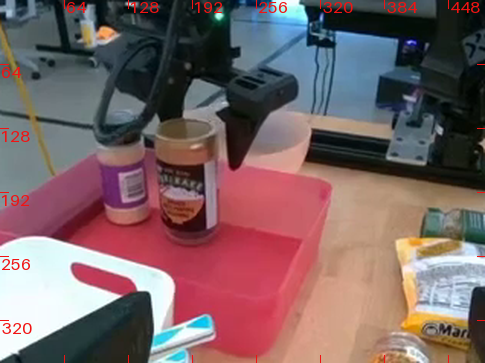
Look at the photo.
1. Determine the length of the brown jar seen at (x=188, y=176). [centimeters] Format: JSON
{"answer_cm": 11.8}
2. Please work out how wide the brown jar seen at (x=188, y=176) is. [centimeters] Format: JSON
{"answer_cm": 5.5}
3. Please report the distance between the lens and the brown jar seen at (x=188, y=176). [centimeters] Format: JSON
{"answer_cm": 45.2}
